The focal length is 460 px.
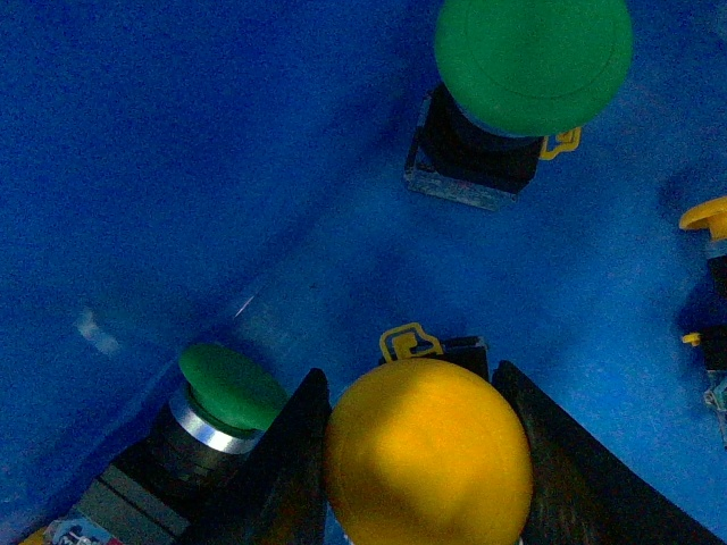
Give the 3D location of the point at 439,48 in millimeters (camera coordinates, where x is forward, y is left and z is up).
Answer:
(88, -15, 45)

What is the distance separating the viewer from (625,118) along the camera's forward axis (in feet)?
0.541

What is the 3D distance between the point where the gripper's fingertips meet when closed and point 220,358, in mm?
59

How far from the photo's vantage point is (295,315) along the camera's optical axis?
15.0 cm

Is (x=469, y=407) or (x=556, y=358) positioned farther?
(x=556, y=358)

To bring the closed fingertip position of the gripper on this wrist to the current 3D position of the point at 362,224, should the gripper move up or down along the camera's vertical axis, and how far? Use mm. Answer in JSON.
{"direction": "up", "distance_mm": 40}

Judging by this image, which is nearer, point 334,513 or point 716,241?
point 334,513

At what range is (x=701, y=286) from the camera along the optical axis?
0.157 m

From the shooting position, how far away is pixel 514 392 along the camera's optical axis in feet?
0.293

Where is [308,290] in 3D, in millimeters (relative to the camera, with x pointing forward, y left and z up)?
(151, 18, -4)

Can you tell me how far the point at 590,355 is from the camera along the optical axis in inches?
5.97

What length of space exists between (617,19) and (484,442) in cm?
8.1

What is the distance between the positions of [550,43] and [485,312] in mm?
88

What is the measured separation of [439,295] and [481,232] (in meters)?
0.027

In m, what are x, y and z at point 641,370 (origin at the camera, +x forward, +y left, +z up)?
(0.151, -0.094, -0.031)

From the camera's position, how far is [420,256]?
0.154m

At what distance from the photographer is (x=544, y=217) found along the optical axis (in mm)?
158

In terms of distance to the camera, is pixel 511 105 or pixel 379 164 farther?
pixel 379 164

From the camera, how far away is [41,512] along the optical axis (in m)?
0.124

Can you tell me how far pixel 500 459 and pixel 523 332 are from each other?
3.20 inches

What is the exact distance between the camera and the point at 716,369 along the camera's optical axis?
0.140 meters

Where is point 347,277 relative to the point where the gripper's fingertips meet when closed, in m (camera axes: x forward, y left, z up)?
(0.050, 0.014, 0.022)

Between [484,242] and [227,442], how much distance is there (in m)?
0.102

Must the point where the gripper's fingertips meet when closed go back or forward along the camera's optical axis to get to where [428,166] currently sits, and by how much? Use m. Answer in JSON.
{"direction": "forward", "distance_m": 0.033}

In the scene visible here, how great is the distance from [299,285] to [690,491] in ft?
0.472
